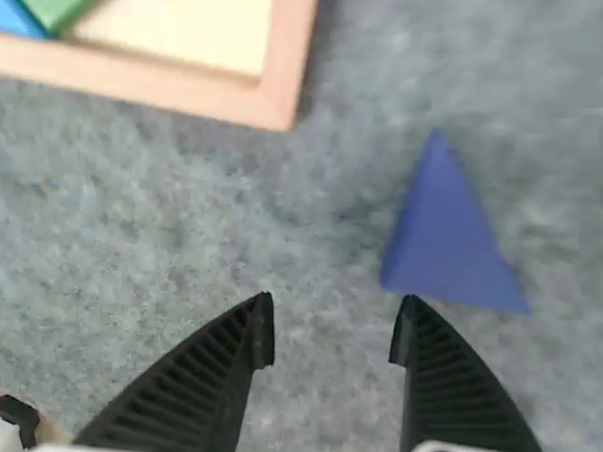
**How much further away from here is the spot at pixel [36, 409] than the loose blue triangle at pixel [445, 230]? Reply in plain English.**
Close to 4.7 centimetres.

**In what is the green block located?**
The green block is in the wooden tray.

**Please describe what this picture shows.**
The picture shows a blue triangular piece lying on a mottled grey surface in front of two black gripper fingers, with the corner of a wooden tray holding coloured blocks at the upper left.

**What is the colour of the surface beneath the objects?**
The surface is a mottled grey.

